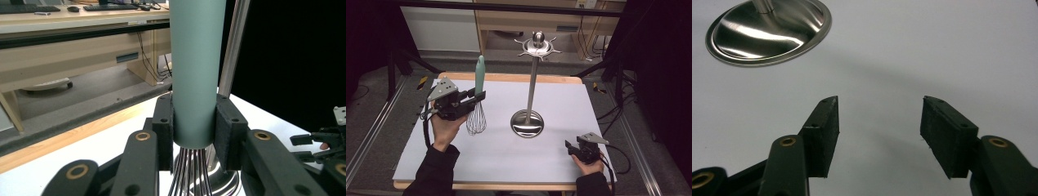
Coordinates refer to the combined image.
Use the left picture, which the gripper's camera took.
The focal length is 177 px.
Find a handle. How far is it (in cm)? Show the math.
Pixel: (196, 68)
Edge pixels: (172, 74), (218, 74)
Apparent span = 218 − 172 = 46 px
Actual span ≈ 2.2 cm
Depth = focal length × actual span ÷ apparent span = 177 × 2.2 ÷ 46 = 8.5 cm
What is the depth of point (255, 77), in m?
1.217
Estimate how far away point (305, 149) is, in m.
0.436
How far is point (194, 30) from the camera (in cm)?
7.3
